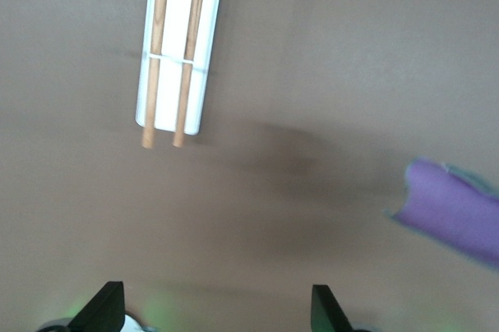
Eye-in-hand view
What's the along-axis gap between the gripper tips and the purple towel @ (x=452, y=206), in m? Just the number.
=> 0.174
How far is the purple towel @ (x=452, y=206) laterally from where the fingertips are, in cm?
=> right by 23.7
